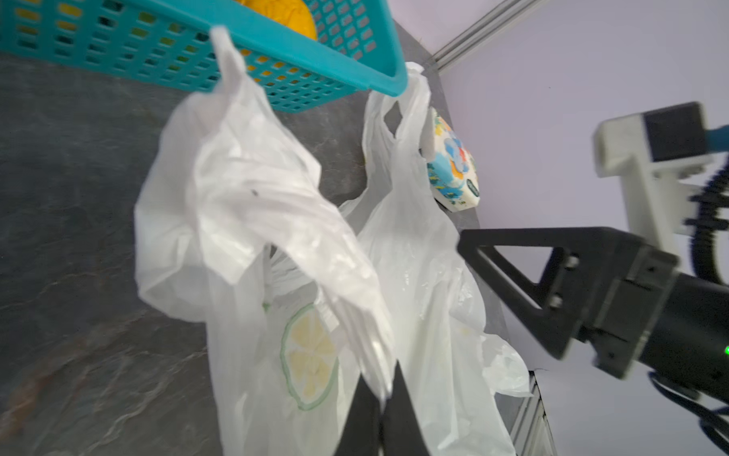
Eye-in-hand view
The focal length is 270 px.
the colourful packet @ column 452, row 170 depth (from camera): 375 mm
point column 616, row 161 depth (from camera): 163 mm
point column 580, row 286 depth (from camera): 146 mm
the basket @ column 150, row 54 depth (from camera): 147 mm
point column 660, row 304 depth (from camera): 127 mm
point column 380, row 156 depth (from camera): 319 mm
